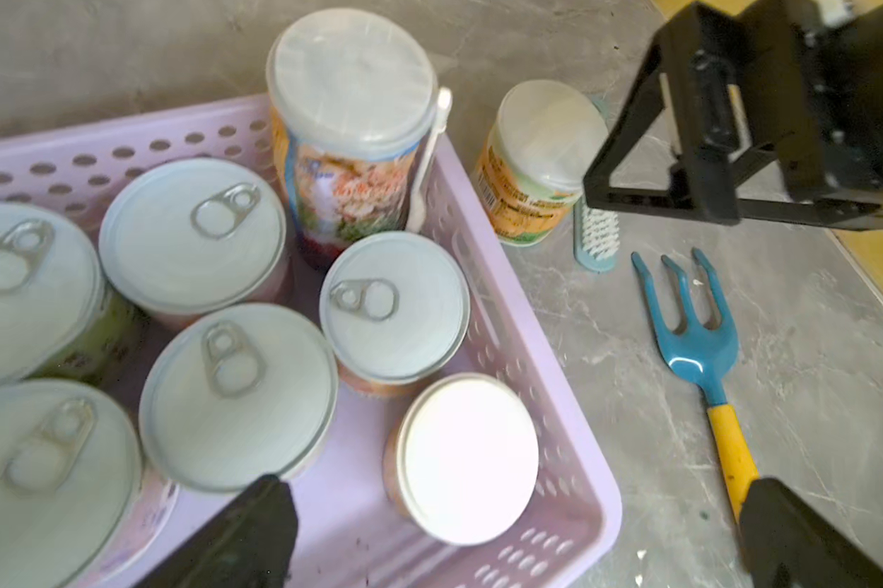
Lining up the fingers on the basket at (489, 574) means moving them 0.010 meters left and 0.150 meters down.
Aiming the tool tip at the tall can without moving forward requires 0.062 meters left and 0.040 meters up.
Measured along the approach axis, the fingertips are short of the tall can by 0.114 meters.
